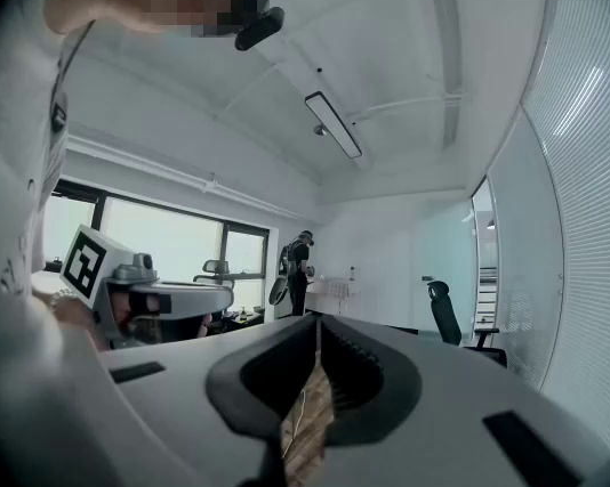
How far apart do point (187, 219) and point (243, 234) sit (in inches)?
38.90

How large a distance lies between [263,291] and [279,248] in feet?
3.027

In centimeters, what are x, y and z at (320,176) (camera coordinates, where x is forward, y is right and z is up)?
(404.1, 36.2, 166.4)

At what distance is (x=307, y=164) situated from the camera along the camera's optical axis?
3622 millimetres

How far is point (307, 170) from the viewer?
367.6cm

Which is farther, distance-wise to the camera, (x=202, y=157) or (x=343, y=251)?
(x=343, y=251)

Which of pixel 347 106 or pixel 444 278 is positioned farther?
pixel 444 278

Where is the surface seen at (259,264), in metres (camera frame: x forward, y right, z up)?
(3.352, -0.885, -0.404)

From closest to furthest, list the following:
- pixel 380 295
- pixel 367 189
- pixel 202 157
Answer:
pixel 202 157, pixel 380 295, pixel 367 189

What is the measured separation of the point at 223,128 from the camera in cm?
213.0

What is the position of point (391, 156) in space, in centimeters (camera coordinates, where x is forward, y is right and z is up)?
(307.1, 178.3, 181.9)

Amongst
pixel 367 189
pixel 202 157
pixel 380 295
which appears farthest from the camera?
pixel 367 189

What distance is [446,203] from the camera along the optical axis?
7.723 feet

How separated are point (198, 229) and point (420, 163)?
4.113m

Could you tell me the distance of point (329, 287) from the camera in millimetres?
2982

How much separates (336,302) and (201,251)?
268.9 cm

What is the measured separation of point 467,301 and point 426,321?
0.767m

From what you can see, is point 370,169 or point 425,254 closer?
point 425,254

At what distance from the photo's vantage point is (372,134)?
2.572 metres

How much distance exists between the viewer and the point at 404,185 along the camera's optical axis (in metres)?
2.878

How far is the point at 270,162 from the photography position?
2.892 meters

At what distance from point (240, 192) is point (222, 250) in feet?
3.664

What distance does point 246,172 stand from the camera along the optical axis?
252.1 cm
